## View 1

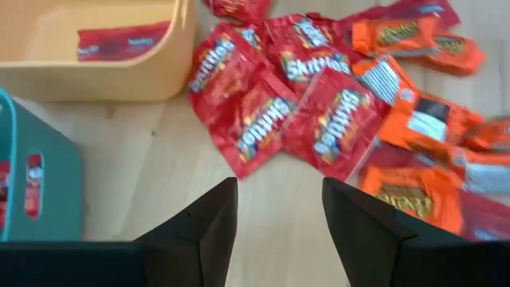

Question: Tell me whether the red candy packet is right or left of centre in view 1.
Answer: right

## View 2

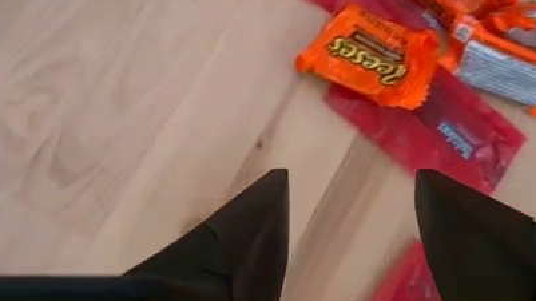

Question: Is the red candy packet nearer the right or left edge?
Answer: right

